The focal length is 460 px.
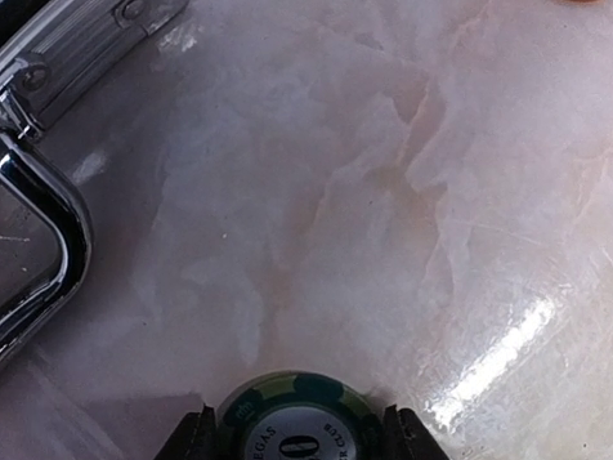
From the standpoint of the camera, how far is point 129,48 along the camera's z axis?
104mm

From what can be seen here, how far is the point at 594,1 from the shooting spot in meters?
0.11

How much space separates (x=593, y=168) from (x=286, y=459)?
0.11m

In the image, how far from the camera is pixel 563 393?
0.331ft

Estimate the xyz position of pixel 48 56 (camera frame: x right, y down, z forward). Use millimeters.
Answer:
(-56, -37, 82)

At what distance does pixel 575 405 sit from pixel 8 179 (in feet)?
0.47

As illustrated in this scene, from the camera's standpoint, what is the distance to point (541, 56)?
10.8 cm

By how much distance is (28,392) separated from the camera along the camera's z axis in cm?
9.9

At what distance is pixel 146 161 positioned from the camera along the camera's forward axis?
0.343 ft

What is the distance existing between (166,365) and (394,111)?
0.08 m

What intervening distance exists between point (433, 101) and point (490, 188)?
2.6 centimetres

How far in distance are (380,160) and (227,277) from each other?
4.5 cm

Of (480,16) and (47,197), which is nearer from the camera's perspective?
(47,197)

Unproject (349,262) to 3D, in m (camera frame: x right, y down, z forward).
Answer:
(0.010, 0.007, 0.103)

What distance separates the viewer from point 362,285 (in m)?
0.10

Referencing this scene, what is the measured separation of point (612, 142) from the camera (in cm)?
10.6

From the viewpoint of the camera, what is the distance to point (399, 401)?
0.10 metres

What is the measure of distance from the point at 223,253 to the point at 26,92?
57 mm

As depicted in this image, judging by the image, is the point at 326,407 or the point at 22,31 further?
the point at 326,407

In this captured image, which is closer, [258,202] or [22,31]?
[22,31]

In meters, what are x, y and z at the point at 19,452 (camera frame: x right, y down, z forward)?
(-0.078, 0.063, 0.098)
